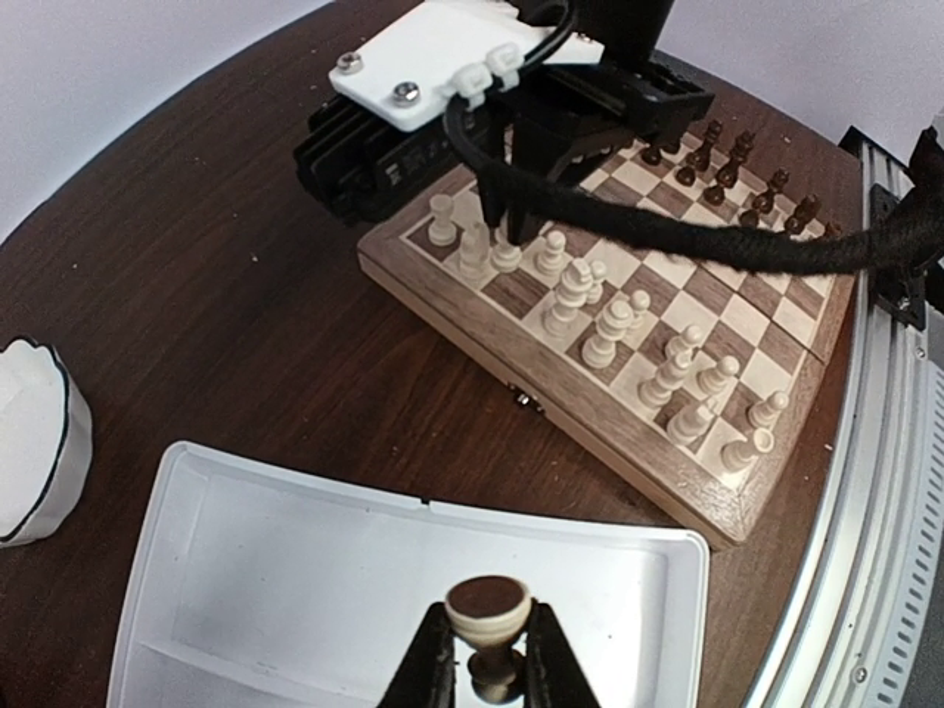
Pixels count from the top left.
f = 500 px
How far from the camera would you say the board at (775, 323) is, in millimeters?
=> Depth: 291 mm.
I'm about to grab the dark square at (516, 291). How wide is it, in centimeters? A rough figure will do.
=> 3 cm or so.
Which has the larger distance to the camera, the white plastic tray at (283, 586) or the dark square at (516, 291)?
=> Farther: the dark square
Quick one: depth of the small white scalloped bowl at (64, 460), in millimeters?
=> About 207 mm from the camera.
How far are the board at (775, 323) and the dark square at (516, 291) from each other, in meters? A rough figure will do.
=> It comes to 0.17 m.
